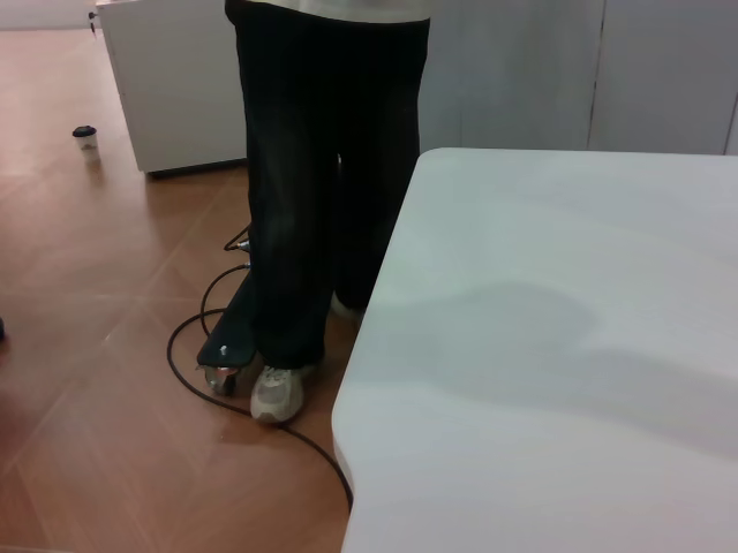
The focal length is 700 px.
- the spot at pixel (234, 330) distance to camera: 1449 mm.
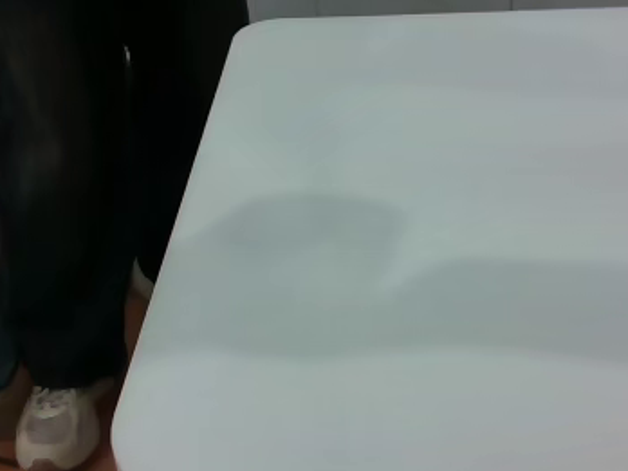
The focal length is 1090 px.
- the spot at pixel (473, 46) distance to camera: 641 mm.
